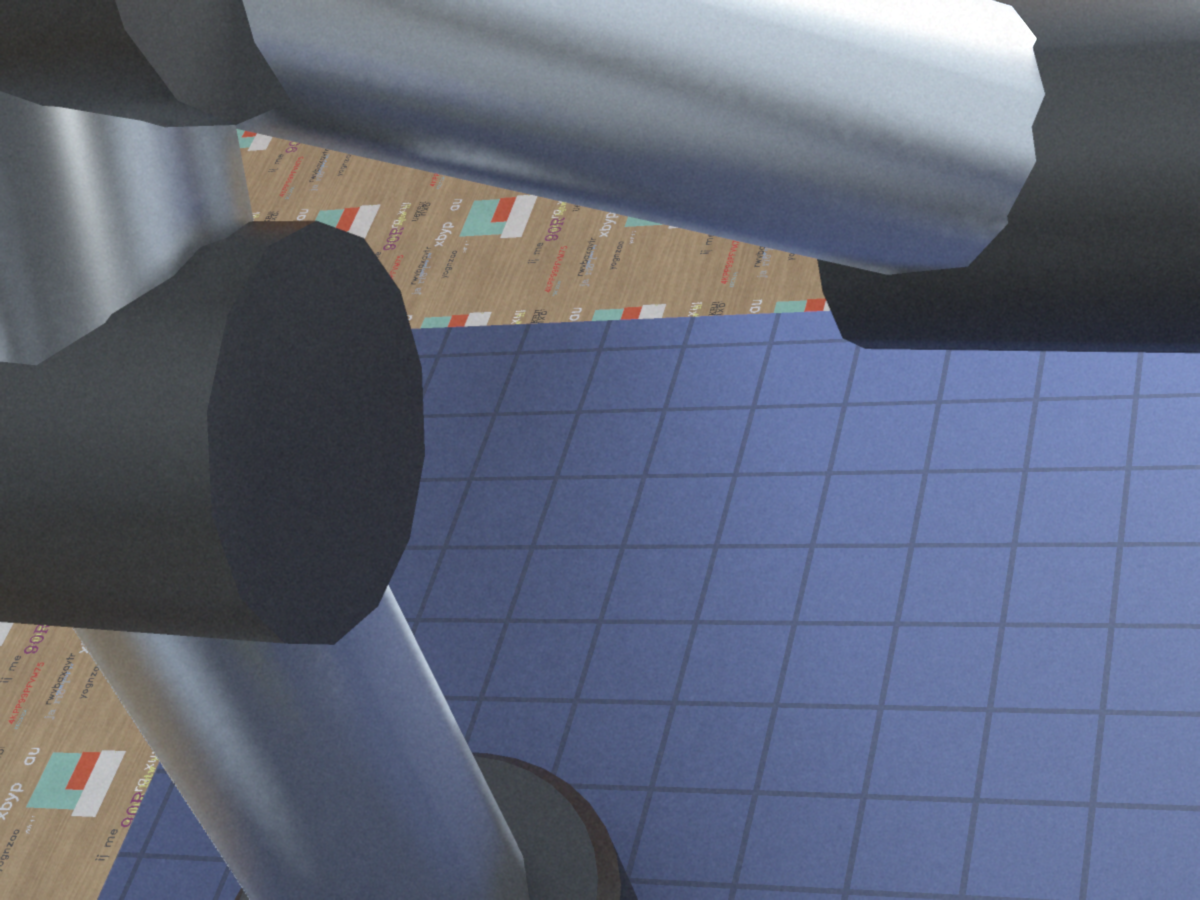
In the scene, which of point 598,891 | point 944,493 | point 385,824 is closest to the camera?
point 385,824

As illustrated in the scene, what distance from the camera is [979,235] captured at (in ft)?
1.32

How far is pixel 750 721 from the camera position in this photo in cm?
54.0

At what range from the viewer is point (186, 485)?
0.34 m

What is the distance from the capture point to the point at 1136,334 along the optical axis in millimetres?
410

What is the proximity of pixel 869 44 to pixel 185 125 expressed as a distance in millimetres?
119

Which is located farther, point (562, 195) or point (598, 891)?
point (598, 891)

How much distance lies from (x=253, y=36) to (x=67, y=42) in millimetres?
34

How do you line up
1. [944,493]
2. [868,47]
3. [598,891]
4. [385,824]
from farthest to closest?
[944,493], [598,891], [385,824], [868,47]

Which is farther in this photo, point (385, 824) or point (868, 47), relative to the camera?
point (385, 824)

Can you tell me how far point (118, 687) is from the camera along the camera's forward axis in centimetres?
39.9

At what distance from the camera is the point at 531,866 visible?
1.583ft

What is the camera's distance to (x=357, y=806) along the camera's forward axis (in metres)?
0.42

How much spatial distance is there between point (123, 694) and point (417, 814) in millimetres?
65

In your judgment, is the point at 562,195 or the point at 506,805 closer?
the point at 562,195

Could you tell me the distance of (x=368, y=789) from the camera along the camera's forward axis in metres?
0.42

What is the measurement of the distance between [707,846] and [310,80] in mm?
234

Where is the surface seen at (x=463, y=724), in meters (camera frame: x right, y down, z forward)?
(-0.035, 0.070, 0.565)

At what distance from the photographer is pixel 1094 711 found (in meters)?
0.52

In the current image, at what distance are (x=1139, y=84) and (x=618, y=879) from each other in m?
0.20

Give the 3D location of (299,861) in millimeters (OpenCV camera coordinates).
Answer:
(-57, 79, 425)

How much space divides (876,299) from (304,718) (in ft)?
0.43

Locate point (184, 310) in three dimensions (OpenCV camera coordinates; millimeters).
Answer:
(-64, -22, 345)
